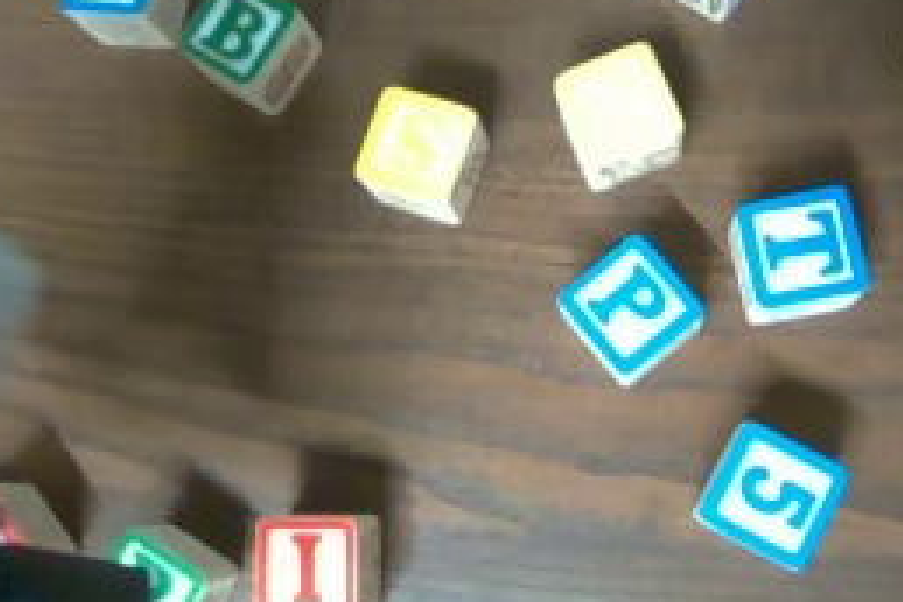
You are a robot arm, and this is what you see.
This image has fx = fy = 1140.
<question>After a quarter turn to the left, which edge would the blue-framed cube near 775,488 be closer to, the bottom or top?</question>
<answer>Top</answer>
<question>If you kept only the pixel columns with index above width / 2, would the blue-framed cube near 775,488 still be visible?</question>
<answer>Yes</answer>
